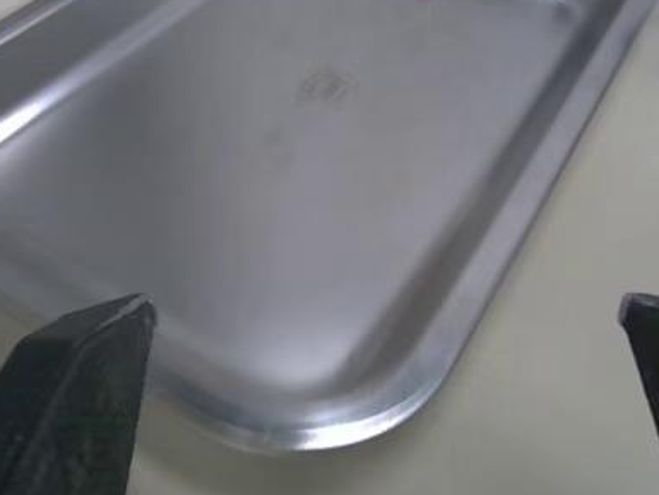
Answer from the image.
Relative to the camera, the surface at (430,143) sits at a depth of 24.8 centimetres.
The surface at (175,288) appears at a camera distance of 19.5 centimetres.
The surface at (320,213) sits 22.3 centimetres from the camera.
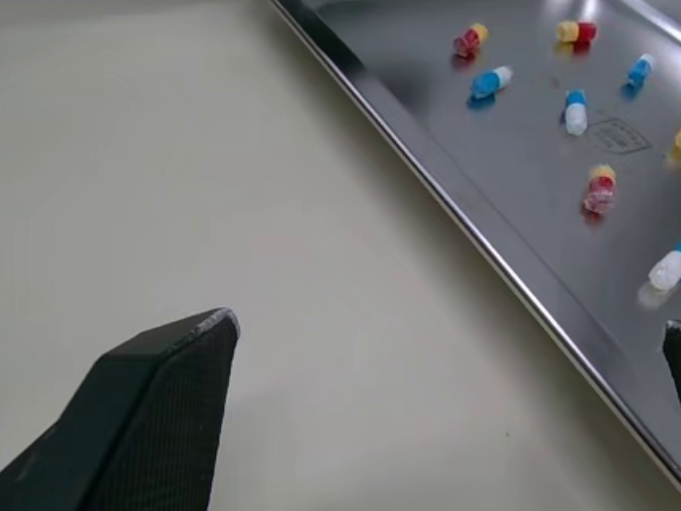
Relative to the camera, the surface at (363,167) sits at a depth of 21.1 centimetres.
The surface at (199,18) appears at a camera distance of 27.5 centimetres.
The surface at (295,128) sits 22.5 centimetres from the camera.
